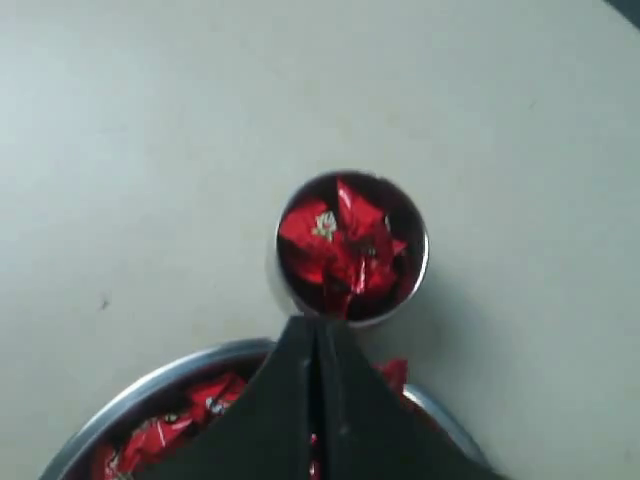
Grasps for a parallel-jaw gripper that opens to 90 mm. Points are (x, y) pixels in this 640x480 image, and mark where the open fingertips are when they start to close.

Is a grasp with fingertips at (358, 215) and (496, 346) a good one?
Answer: No

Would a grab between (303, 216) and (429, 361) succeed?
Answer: No

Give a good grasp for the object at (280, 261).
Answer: [[275, 194], [413, 318]]

